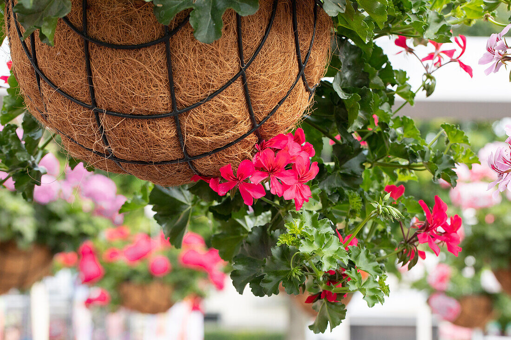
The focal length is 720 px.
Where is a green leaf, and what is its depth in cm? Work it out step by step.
Pixel: (172, 211)
Edge pixels: (167, 188), (180, 247)
Size in the image = sqrt((180 - 167)^2 + (247 - 188)^2) = 60 px
Physical size ≈ 7.0 cm
Distance from the camera = focal length * physical size / size in the image = 720 * 7.0 / 60 = 84.0 cm
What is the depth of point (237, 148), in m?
0.727
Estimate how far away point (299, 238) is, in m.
0.723
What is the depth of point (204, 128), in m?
0.715
